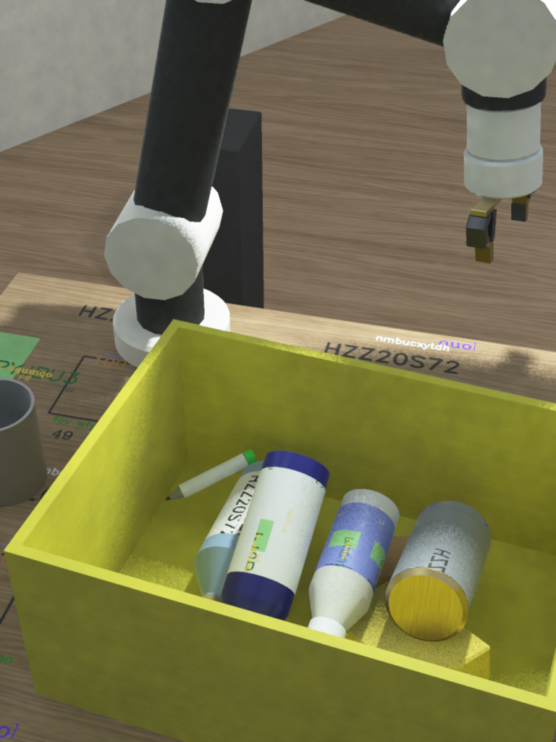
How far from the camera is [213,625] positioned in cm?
80.2

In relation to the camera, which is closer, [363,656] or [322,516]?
[363,656]

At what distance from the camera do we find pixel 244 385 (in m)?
1.062

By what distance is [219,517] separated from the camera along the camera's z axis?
1.014 metres

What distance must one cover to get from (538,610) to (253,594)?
269mm

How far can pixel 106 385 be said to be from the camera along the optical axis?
4.098 feet

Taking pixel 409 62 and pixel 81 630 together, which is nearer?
pixel 81 630

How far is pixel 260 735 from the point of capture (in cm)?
86.4

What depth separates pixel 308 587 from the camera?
1025 mm

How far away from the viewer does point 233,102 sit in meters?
3.757

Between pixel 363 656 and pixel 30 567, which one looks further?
pixel 30 567

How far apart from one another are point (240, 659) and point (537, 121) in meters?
0.564

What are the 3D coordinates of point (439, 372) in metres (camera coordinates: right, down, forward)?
(0.176, 0.002, 1.264)

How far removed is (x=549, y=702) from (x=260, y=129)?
1662 mm

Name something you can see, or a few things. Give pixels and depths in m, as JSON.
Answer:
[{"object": "marker", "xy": [213, 475], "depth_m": 1.058}, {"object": "bottle", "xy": [352, 561], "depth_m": 0.922}]

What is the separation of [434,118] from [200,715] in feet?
9.958

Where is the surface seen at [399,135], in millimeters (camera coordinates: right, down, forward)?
(375, -729, 3579)

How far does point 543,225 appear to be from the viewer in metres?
3.166
